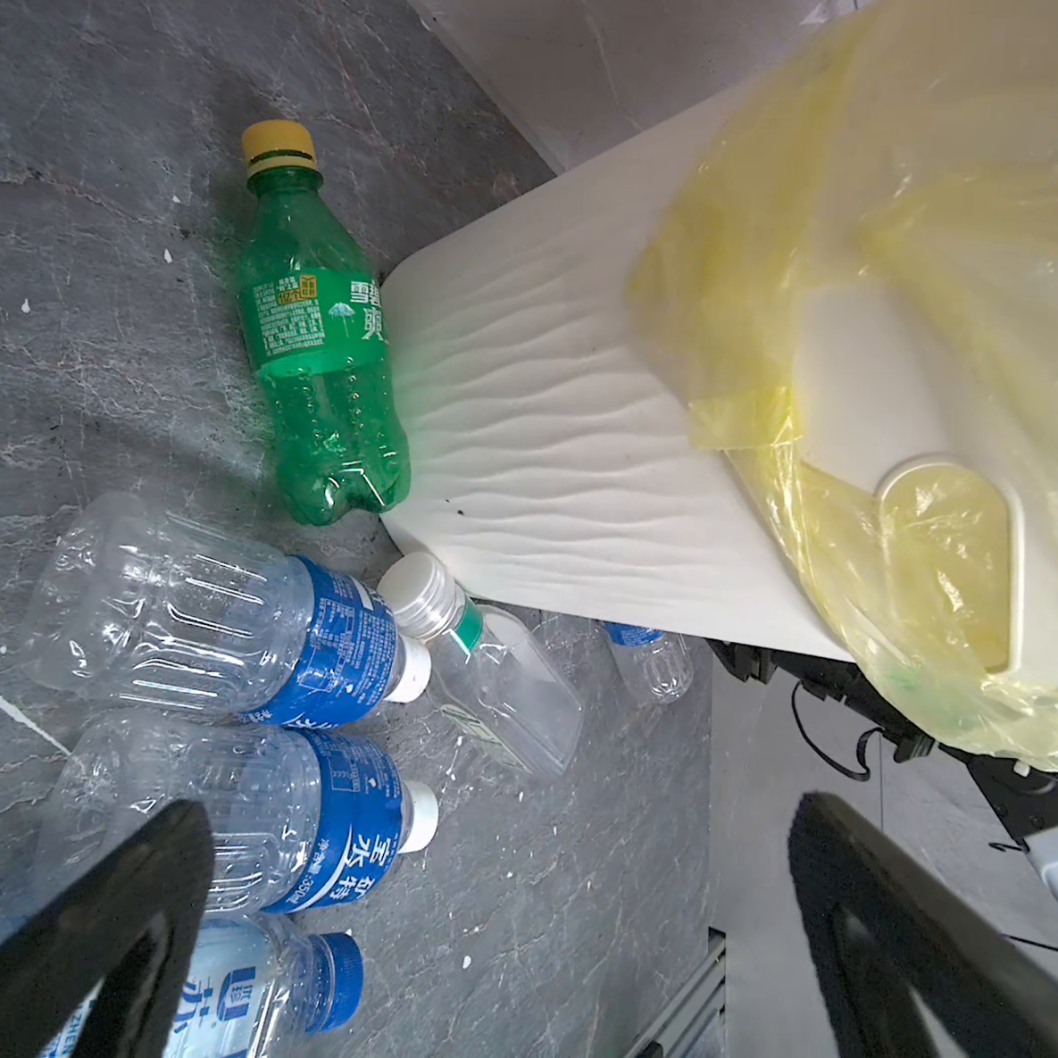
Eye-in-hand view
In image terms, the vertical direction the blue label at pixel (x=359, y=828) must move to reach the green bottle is up.
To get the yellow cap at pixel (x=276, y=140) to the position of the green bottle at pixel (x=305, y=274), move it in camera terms 0.6 inches to the right, 2.2 inches down and 0.4 inches back.
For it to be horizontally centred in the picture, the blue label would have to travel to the right.
